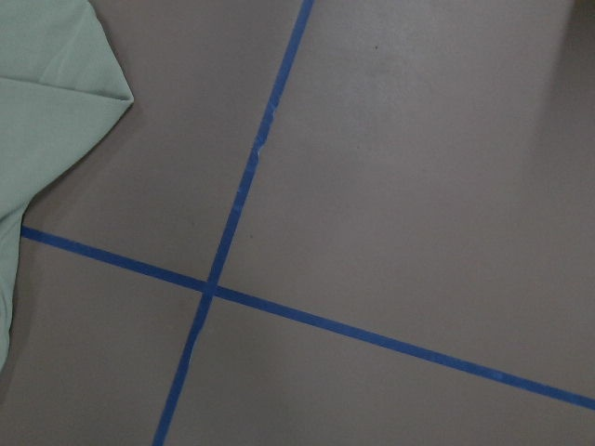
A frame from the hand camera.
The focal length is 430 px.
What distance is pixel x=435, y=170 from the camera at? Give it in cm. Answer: 40.8 cm
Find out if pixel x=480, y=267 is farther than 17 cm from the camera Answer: Yes
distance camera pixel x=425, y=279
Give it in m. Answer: 0.403 m
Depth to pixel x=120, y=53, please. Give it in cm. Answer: 39.7 cm
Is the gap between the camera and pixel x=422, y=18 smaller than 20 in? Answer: Yes
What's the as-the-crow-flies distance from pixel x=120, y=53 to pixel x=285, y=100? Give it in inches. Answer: 6.2 in
